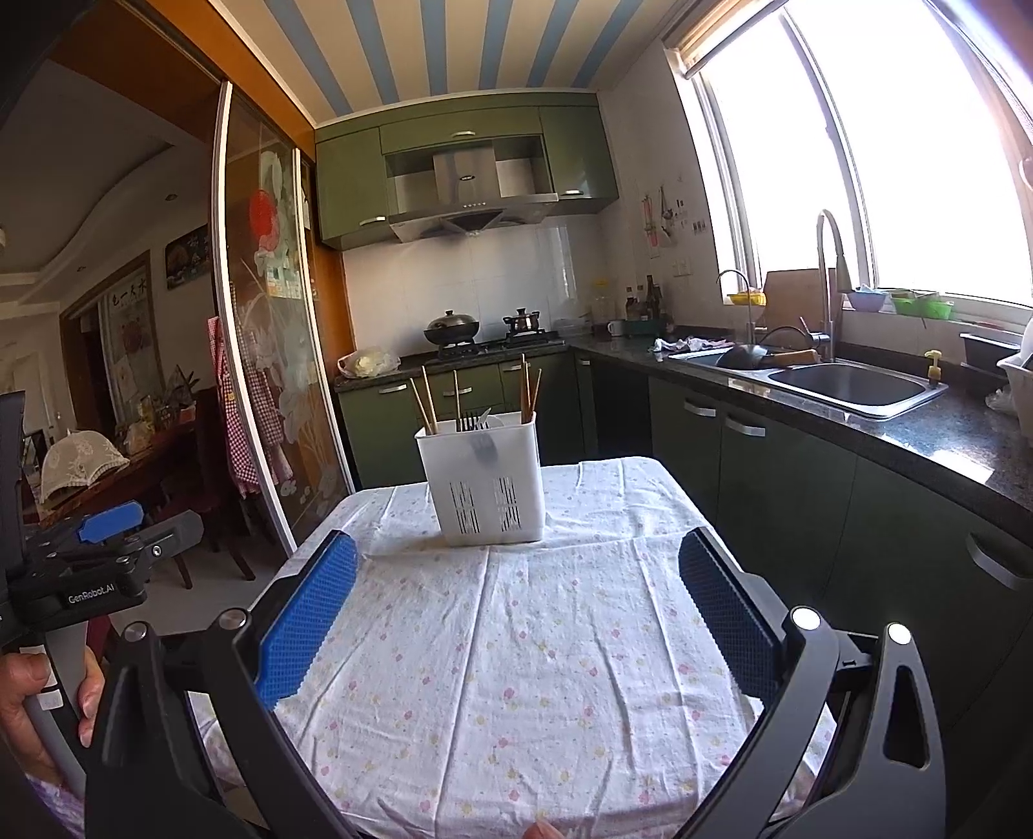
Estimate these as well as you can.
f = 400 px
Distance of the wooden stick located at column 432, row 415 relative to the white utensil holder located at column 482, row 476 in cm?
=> They're about 11.1 cm apart.
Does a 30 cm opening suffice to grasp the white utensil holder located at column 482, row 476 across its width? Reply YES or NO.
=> YES
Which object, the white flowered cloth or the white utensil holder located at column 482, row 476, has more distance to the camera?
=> The more distant is the white utensil holder.
